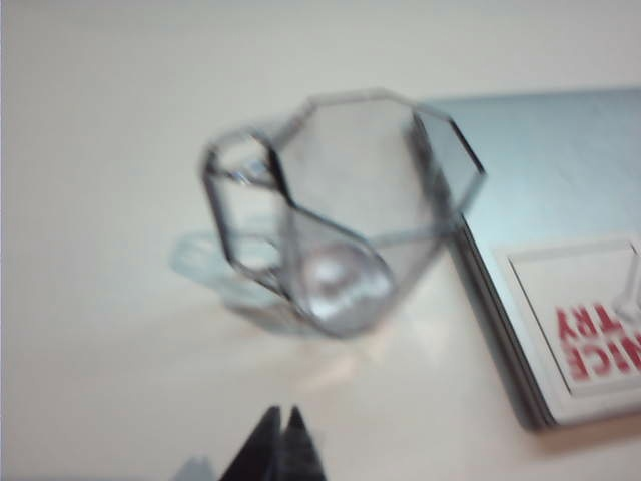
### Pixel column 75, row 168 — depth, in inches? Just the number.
11.3

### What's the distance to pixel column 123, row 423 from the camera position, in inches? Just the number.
8.1

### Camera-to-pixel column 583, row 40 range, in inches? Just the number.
16.8

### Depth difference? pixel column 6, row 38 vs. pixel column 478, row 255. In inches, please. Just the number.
4.2

